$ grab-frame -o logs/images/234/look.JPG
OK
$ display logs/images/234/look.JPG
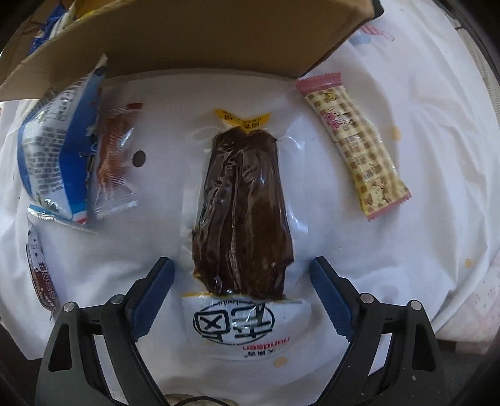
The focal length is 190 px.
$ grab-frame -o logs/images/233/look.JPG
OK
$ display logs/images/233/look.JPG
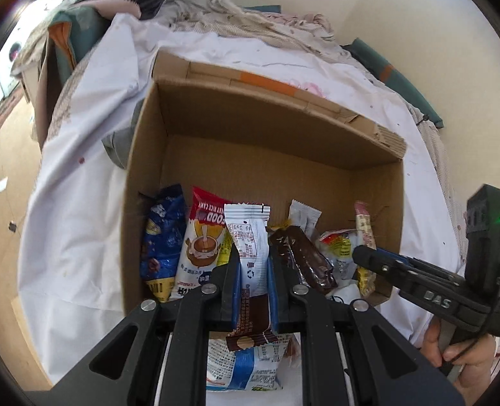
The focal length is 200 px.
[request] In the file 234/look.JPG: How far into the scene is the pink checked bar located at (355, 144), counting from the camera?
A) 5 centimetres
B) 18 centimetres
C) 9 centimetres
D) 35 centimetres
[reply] C)
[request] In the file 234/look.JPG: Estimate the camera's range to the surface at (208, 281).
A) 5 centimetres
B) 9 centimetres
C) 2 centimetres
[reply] B)
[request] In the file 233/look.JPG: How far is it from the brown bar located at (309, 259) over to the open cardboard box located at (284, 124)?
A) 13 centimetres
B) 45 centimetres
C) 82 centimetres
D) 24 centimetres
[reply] A)
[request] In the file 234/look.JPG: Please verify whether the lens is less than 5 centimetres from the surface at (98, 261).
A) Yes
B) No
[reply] B)
